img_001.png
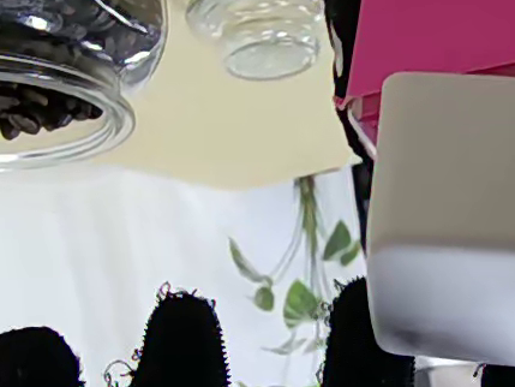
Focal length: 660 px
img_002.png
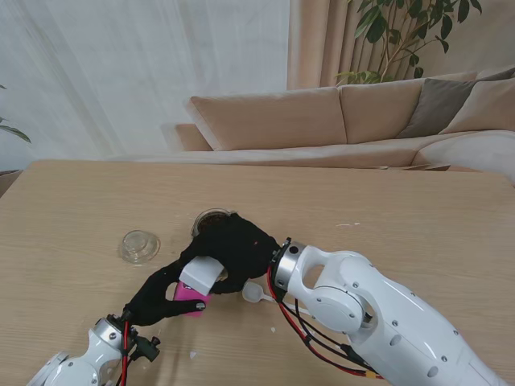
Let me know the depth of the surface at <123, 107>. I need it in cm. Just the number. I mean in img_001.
20.9
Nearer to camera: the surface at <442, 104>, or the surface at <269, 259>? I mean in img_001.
surface at <442, 104>
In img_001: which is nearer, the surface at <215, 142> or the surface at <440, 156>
surface at <440, 156>
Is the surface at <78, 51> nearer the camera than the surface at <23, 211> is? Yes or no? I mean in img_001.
yes
